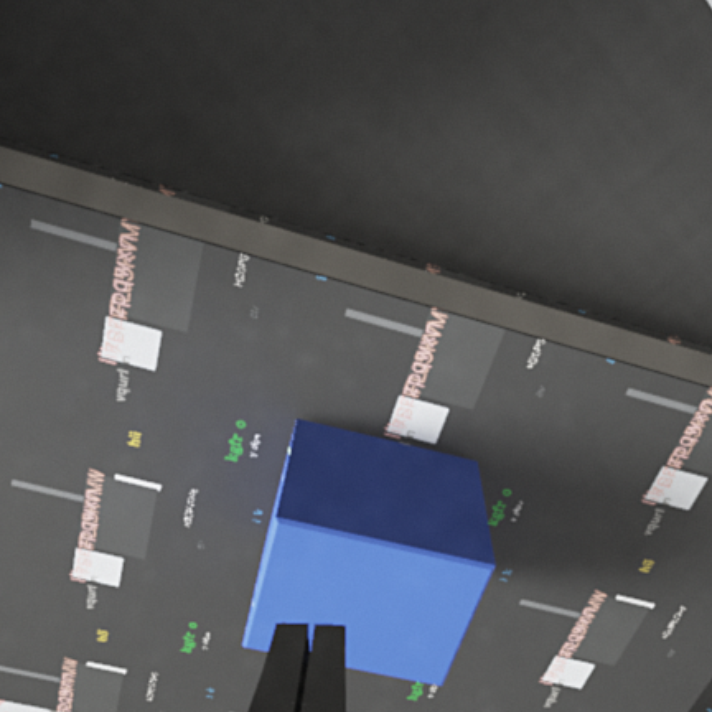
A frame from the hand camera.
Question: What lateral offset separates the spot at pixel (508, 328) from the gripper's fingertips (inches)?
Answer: right 1.2 in

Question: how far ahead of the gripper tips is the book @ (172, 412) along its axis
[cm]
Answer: 5.4 cm

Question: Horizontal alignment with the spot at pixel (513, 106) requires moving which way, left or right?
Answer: right

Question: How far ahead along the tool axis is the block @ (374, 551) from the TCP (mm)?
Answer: 21 mm

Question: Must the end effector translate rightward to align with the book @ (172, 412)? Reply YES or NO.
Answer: NO

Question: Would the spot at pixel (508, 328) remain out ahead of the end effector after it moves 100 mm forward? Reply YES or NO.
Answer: NO

